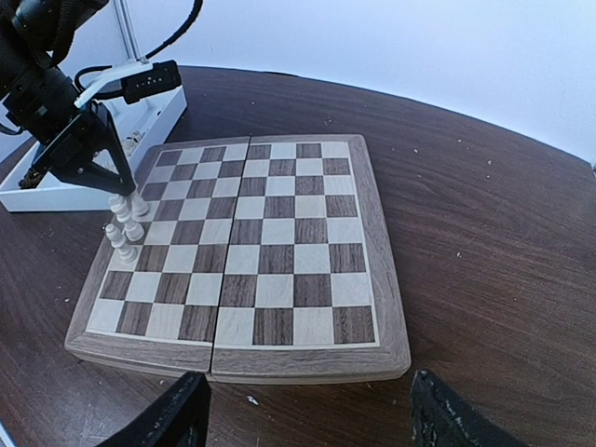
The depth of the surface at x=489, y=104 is 47 cm.
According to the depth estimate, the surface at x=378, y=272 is 25 cm from the camera.
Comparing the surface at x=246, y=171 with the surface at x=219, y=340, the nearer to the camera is the surface at x=219, y=340.
